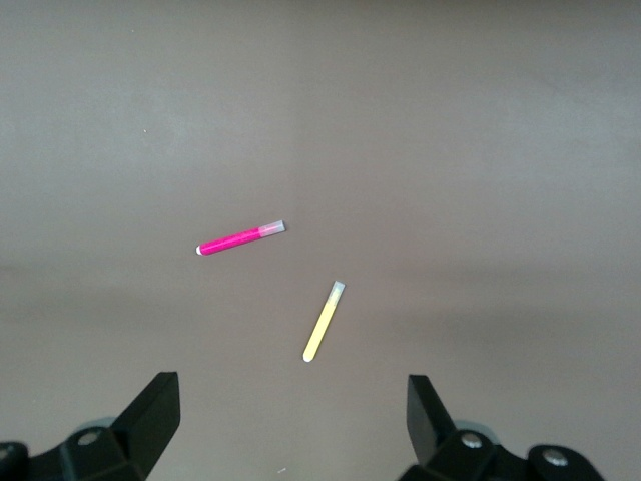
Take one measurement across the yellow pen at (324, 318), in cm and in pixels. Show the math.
Actual size ~ 13.3 cm
Endpoints: (306, 360), (340, 283)
Apparent size = sqrt((340 - 306)**2 + (360 - 283)**2) = 84 px
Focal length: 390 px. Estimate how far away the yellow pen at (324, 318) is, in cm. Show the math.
Depth = focal length * actual size / apparent size = 390 * 13.3 / 84 = 61.8 cm
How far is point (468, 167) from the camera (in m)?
0.547
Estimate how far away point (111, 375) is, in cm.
61.0
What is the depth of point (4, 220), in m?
0.574
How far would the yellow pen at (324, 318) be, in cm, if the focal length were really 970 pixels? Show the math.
Depth = focal length * actual size / apparent size = 970 * 13.3 / 84 = 153.6 cm
